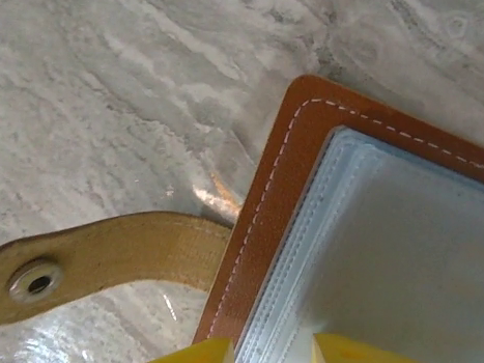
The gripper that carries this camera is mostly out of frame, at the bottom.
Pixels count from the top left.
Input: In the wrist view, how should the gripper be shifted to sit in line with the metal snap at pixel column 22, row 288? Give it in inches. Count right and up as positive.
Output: (-1.9, 0.9)
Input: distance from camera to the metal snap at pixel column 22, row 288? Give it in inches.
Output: 3.0
